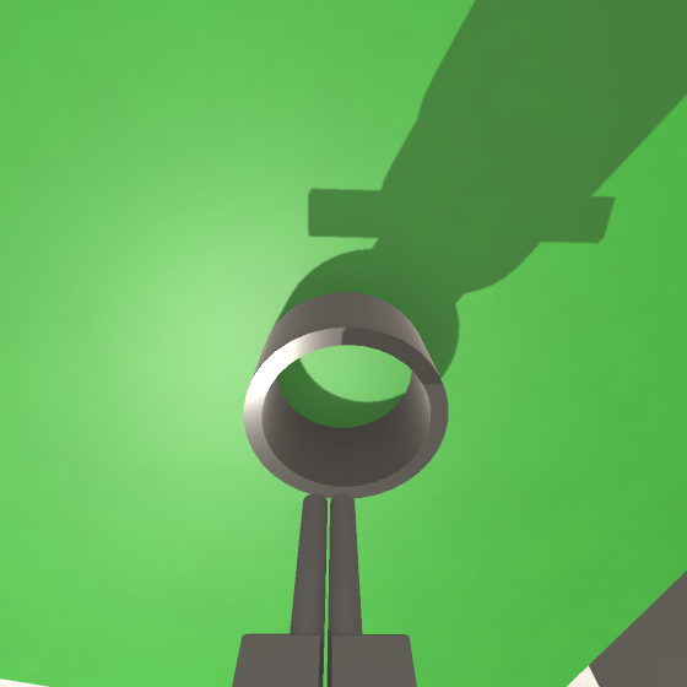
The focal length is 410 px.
Give the horizontal offset in the image from the fingertips to the roll of tape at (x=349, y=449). Measure in cm. Round it. Spell it out. Right: one centimetre
The spot at (x=80, y=681), relative to the gripper: left side or right side? Left
Which side of the fingers is the spot at (x=558, y=614) on, and how far over in cm? Round it. Spell it out. Right: eighteen centimetres
Give the along-axis distance from the fingertip plane to the roll of tape. Measure in cm. Round it. Spell it out. Seven centimetres
Is the spot at (x=84, y=204) less than 8 centimetres from the gripper's fingertips? No
